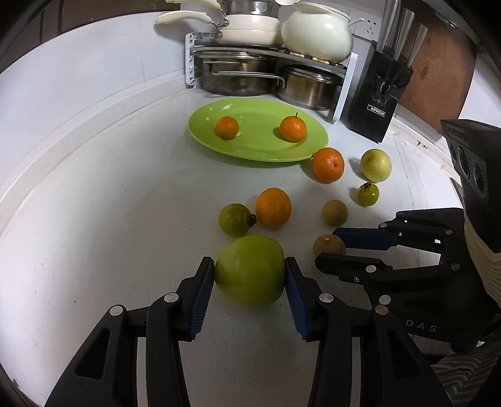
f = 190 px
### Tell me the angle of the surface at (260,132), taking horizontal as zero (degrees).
0

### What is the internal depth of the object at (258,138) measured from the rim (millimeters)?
16

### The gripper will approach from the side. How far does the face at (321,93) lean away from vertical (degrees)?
6

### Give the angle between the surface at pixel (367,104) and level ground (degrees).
78

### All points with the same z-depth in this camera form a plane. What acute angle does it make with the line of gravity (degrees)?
49

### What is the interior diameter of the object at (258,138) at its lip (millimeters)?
202

